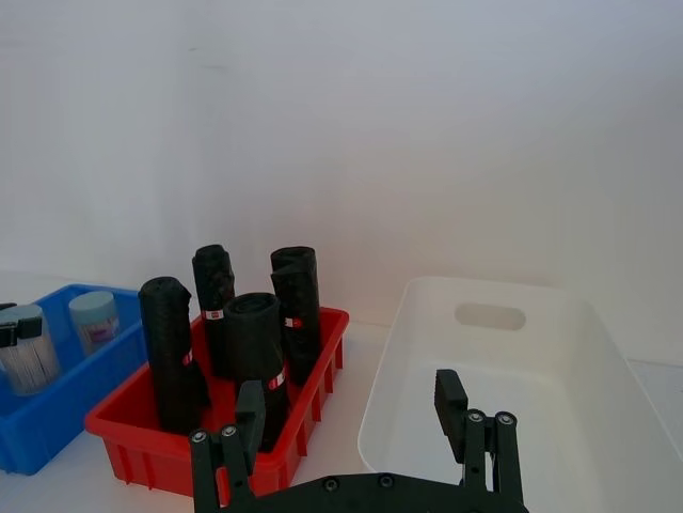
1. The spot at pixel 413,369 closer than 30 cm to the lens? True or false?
false
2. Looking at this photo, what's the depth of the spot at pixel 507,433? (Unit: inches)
5 in
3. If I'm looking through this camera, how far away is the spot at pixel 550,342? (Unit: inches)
18 in
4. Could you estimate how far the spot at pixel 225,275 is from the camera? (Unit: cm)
45 cm
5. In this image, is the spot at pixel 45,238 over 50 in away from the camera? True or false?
false
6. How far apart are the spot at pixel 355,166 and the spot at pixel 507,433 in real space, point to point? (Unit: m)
0.43 m
